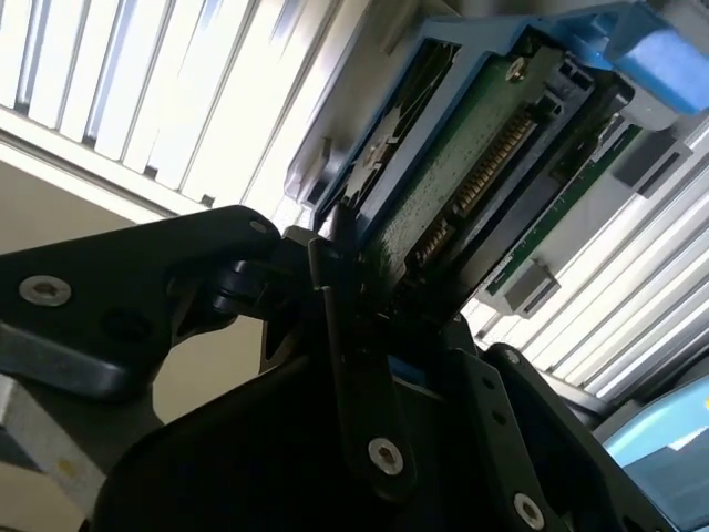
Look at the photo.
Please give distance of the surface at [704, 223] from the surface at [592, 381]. About 6.3 inches, straight-line.
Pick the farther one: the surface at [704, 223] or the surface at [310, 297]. Looks like the surface at [704, 223].
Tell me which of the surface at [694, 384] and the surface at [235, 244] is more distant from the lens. The surface at [694, 384] is farther.
